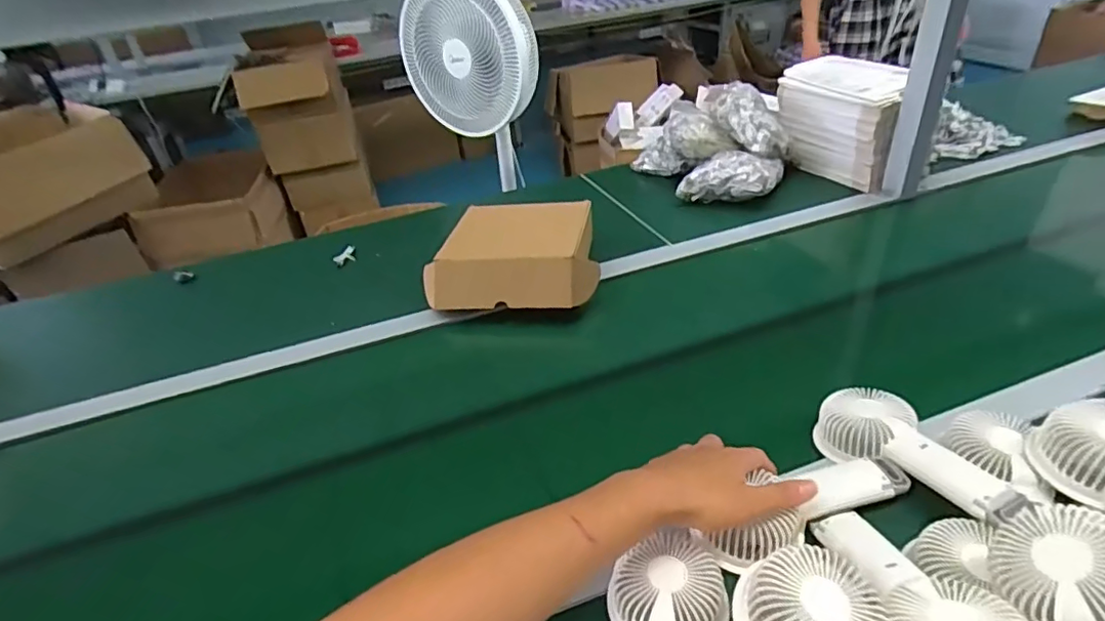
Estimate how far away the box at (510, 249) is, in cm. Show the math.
Opposite edges: (422, 275), (600, 268)
True span: about 26.7 cm
Span in the image = sqrt((600 - 422)^2 + (275 - 268)^2) = 178 px
Focal length: about 570 px
Distance from the camera = focal length * true span / span in the image = 570 * 26.7 / 178 = 85.5 cm
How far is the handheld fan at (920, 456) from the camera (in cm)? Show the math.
Opposite edges: (816, 418), (1031, 504)
True span: about 20.4 cm
Span in the image = sqrt((1031 - 816)^2 + (504 - 418)^2) = 232 px
Distance from the camera = focal length * true span / span in the image = 570 * 20.4 / 232 = 50.1 cm
